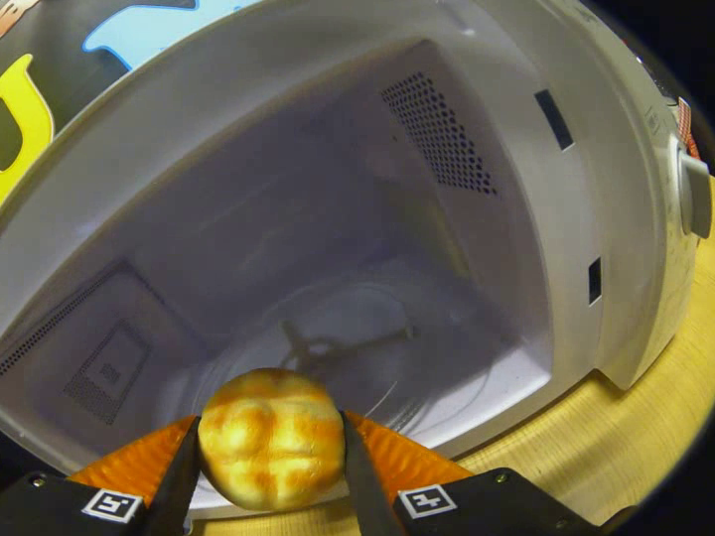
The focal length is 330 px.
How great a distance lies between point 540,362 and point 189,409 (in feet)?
0.856

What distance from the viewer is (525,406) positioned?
0.141m

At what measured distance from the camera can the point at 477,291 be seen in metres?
0.190

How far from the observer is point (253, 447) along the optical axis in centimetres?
9.4

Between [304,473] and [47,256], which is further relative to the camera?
[304,473]

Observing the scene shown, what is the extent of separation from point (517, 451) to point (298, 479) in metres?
0.131

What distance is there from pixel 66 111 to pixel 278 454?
1.892 feet

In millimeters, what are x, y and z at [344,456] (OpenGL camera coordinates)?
(0, -84, -109)

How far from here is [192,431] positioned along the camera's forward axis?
0.105 meters

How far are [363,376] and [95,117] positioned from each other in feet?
0.673

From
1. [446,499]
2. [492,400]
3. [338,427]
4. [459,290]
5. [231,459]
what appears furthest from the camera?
[459,290]

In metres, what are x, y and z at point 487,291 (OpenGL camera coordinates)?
(0.075, -0.014, -0.176)

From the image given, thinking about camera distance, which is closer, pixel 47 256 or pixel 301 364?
pixel 47 256

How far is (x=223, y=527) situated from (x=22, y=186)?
268 mm

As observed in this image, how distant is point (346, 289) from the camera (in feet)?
0.934

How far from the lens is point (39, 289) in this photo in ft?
0.243

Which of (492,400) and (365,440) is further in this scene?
(492,400)

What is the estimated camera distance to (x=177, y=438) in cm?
9.5

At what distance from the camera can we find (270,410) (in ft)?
0.359

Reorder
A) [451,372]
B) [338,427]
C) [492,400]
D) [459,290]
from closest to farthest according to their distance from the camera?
[338,427] < [492,400] < [451,372] < [459,290]

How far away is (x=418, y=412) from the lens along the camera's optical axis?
15.8 centimetres

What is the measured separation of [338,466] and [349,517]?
0.091 m

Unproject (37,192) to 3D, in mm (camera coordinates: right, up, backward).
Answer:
(-96, 31, -61)
